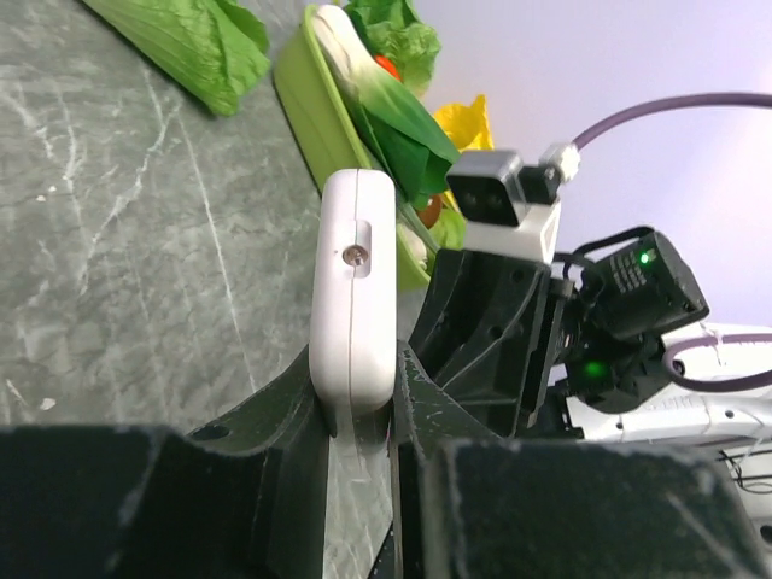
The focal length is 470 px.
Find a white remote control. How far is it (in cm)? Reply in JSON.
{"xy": [352, 344], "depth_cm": 9.3}
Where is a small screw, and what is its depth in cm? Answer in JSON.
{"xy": [355, 253], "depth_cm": 10.2}
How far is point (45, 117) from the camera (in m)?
0.30
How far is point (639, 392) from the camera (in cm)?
35.6
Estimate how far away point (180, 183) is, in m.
0.37
